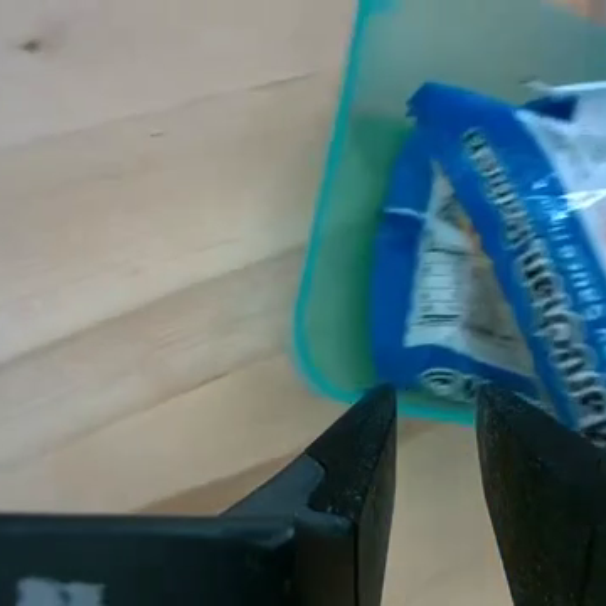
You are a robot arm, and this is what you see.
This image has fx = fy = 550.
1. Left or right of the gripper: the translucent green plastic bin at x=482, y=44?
right
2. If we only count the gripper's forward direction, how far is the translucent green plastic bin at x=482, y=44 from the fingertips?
0.163m
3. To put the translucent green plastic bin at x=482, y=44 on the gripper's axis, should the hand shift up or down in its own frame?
up
